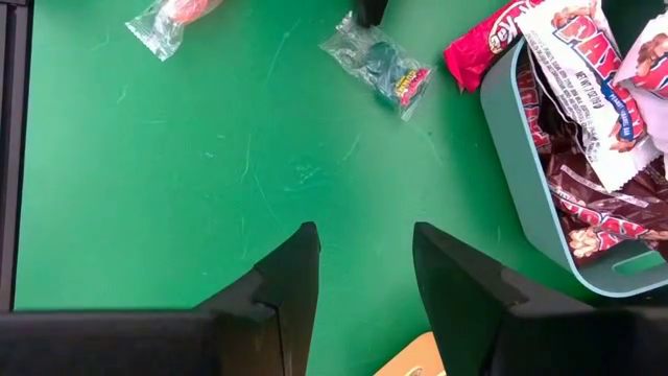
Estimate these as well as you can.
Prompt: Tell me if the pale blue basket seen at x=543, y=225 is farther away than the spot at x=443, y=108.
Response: No.

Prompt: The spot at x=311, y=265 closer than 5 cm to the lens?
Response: No.

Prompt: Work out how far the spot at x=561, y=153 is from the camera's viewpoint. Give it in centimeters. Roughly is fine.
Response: About 19 cm.

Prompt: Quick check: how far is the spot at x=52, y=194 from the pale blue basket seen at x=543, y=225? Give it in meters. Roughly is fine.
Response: About 0.32 m.

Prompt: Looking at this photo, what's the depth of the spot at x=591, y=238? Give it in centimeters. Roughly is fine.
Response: About 20 cm.

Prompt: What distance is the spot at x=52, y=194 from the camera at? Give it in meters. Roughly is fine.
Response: About 0.23 m.

